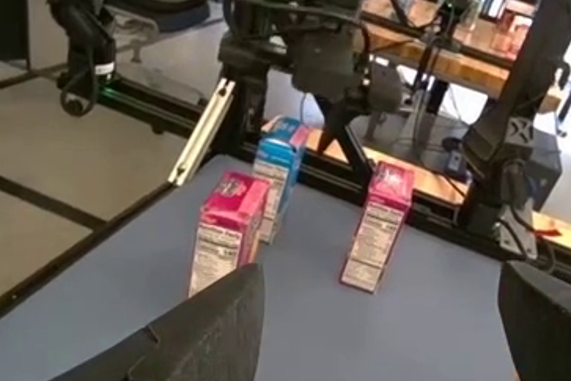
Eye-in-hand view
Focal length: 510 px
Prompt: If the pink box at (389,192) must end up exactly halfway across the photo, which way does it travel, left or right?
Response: Left.

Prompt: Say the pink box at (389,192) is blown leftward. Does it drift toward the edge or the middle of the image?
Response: The middle.

